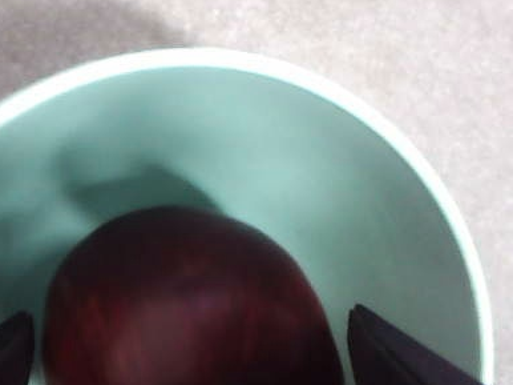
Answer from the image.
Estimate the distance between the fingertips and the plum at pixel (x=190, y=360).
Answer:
~3.1 cm
